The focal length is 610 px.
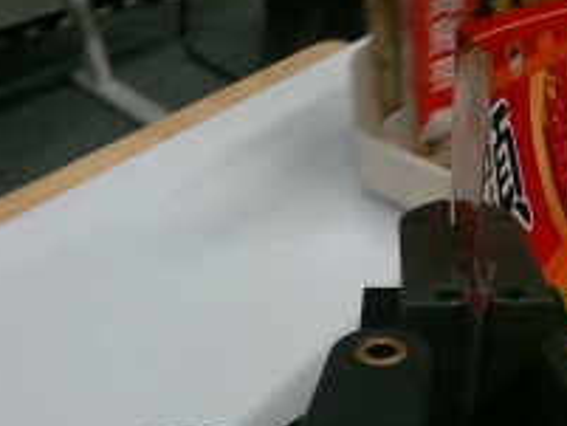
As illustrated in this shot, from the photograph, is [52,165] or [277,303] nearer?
[277,303]

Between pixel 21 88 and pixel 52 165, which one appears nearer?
pixel 52 165

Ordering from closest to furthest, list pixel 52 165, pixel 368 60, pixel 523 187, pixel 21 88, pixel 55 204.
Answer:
pixel 523 187, pixel 368 60, pixel 55 204, pixel 52 165, pixel 21 88

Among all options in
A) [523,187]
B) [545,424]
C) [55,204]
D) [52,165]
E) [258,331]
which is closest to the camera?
[545,424]

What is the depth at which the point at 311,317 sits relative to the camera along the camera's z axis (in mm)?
336

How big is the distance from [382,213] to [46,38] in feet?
6.947

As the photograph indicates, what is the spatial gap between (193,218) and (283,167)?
77 mm

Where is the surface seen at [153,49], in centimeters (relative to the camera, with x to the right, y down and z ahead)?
(-41.3, -53.6, 214.0)

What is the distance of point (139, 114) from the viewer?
1.762m

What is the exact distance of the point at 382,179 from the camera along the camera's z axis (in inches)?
15.19

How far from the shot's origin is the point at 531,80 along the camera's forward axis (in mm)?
144

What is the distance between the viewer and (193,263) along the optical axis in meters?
0.378

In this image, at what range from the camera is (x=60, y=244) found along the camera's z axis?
0.403 m

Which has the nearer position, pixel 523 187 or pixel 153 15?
pixel 523 187

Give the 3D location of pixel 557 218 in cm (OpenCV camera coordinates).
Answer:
(7.3, 0.1, 15.4)

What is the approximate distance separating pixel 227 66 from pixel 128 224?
1.669 meters

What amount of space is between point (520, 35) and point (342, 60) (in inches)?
17.50

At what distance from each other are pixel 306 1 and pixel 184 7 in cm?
104.1

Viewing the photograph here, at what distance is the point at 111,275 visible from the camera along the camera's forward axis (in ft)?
1.241

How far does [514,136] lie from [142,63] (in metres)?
2.043

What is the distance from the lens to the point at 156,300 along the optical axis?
1.175ft

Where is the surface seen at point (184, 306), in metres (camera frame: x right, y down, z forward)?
(-0.053, 0.052, 0.352)

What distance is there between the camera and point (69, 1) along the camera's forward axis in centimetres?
175.0
